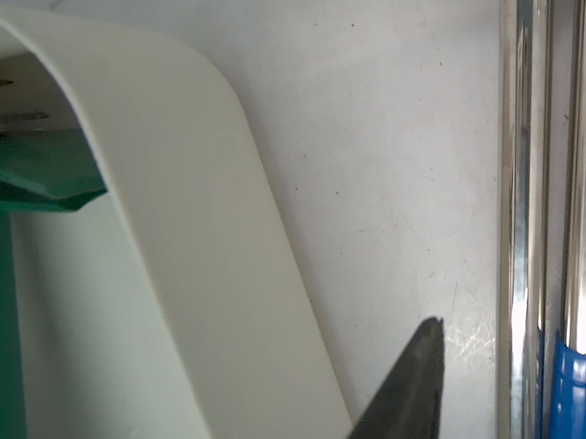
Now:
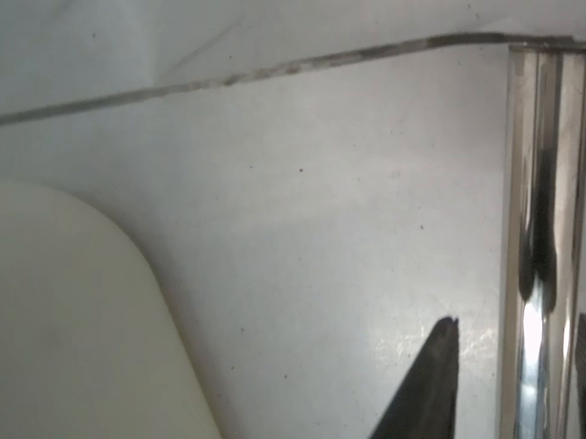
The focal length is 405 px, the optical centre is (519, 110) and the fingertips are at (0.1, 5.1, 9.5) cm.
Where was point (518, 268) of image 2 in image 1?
[510, 88]
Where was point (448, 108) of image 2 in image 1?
out of view
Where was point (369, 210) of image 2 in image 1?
[402, 52]
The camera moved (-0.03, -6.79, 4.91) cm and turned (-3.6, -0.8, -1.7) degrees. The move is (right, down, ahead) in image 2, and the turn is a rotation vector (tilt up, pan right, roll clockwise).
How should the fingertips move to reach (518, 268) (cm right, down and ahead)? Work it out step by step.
Same point in image 1: (510, 88)
Lens distortion: small
With the camera's turn undone = (510, 88) rotated by (3.6, 0.8, 1.7) degrees = (517, 62)
Shift in y = 62 - 268 = -206 px
Pixels from centre = 62 - 110 = -48 px
Depth = (focal length * move down - pixels from centre * move ahead) / shift = (405 * (-6.79) - (-48) * 4.91) / (-206) = (-2749.95 - (-235.68)) / (-206) = -2514.27 / (-206) = 12.2 cm
Right of the camera ≈ 0.0 cm
Down from the camera ≈ 4.4 cm
Offset = (right, down, depth) - fingertips = (0.0, 4.4, 12.2) - (0.1, 5.1, 9.5) = (-0.1, -0.7, 2.7) cm
If I closed now, would that point be between the fingertips? no
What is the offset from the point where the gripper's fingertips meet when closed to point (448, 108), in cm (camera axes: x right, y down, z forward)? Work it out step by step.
Same point in image 1: out of view, so can't triangulate
Depth ≈ 12.6 cm
Right of the camera = (x - centre x) * depth / focal length = (448 - 519) * 12.6 / 405 = -2.2 cm
Down from the camera = (y - centre y) * depth / focal length = (108 - 110) * 12.6 / 405 = -0.1 cm
Offset = (right, down, depth) - fingertips = (-2.2, -0.1, 12.6) - (0.1, 5.1, 9.5) = (-2.3, -5.2, 3.1) cm
If I closed now, would that point be between the fingertips? no
